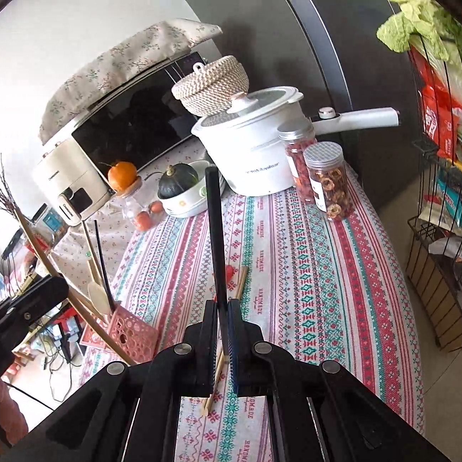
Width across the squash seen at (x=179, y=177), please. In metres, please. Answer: 0.10
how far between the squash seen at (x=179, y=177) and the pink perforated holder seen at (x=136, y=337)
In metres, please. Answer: 0.35
